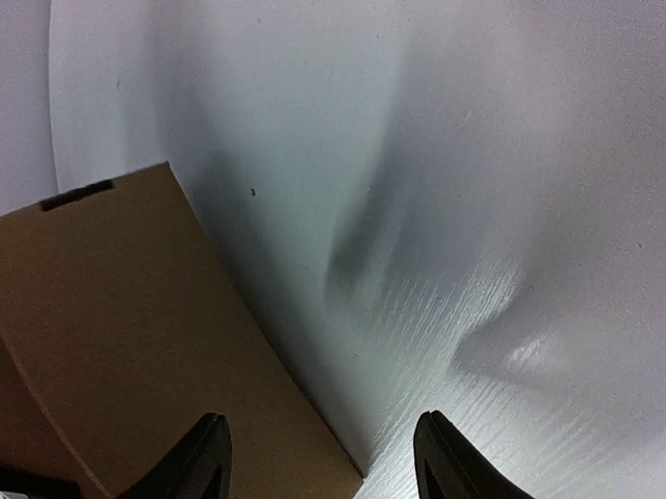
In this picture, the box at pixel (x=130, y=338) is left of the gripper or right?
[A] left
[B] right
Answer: [A]
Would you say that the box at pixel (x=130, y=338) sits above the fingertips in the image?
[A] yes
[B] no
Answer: [A]
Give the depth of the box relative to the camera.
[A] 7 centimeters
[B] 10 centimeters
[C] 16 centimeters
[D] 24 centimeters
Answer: [B]
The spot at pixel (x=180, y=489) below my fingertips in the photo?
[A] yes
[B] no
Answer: [A]
